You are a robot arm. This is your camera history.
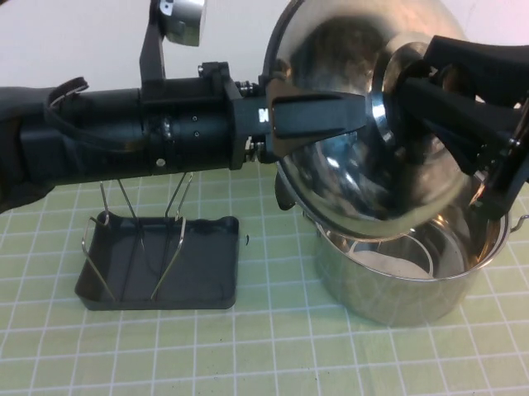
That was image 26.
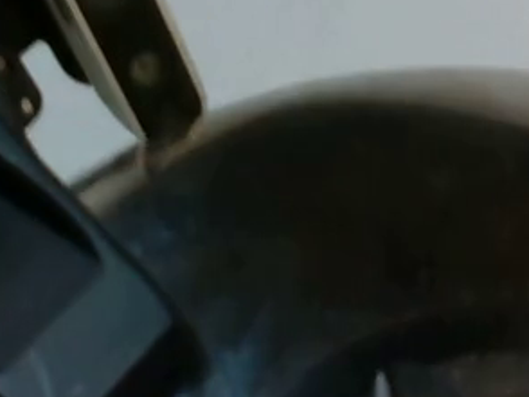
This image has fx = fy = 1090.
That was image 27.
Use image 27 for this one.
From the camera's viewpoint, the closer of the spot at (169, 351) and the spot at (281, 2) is the spot at (169, 351).
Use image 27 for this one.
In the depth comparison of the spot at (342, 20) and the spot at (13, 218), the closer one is the spot at (13, 218).
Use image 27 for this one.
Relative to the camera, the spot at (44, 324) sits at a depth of 144 mm.
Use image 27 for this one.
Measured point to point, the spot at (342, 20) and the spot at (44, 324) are 548 mm apart.
